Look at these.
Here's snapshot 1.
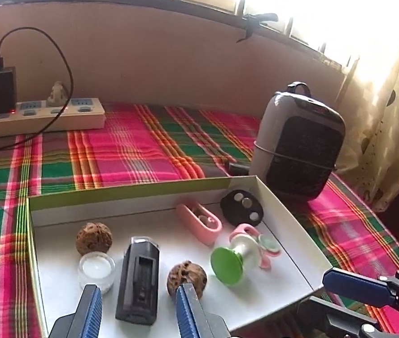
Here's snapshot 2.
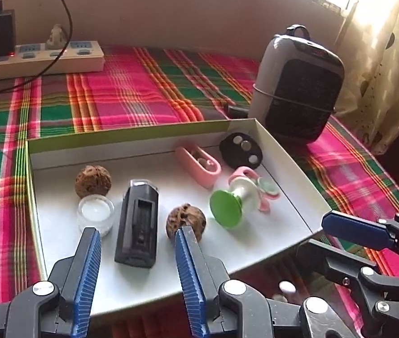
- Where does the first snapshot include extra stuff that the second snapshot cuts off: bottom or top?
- top
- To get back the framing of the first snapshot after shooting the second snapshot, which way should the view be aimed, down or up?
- up
